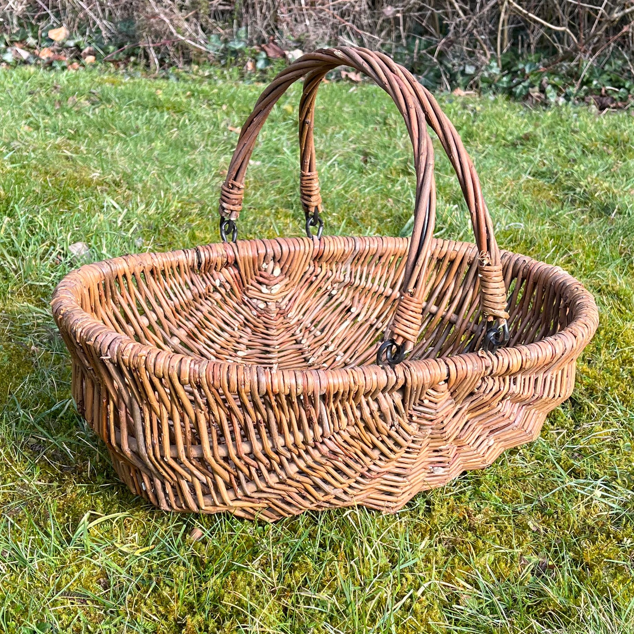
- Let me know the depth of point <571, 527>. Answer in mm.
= 897
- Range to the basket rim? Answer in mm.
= 784
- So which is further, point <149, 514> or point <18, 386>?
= point <18, 386>
